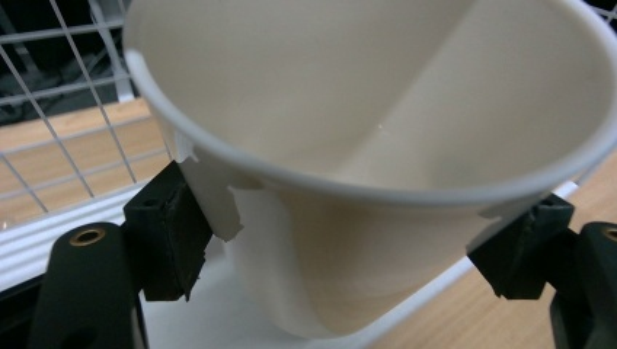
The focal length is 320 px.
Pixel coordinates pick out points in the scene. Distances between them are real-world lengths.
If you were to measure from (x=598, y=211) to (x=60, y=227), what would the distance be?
35.2cm

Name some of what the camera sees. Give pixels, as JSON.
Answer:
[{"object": "cup", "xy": [379, 166]}]

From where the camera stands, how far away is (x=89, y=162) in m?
0.235

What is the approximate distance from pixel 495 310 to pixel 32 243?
251mm

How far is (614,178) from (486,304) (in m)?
0.184

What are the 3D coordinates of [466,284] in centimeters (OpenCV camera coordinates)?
(9.0, 6.3, 18.0)

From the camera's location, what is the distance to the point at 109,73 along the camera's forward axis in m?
1.614

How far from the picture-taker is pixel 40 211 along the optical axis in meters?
0.198

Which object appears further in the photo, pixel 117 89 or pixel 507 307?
pixel 117 89

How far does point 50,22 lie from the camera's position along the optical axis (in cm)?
146.8

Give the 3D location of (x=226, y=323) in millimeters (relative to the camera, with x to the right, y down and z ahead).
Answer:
(-37, 67, 142)

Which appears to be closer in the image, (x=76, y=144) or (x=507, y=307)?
(x=507, y=307)

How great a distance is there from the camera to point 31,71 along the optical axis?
1505mm

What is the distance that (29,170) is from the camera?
22.5cm

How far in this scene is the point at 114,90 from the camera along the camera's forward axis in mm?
1559

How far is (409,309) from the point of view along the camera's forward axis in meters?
0.152

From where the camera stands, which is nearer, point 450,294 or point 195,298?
point 195,298

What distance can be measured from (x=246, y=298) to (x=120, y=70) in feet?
5.931
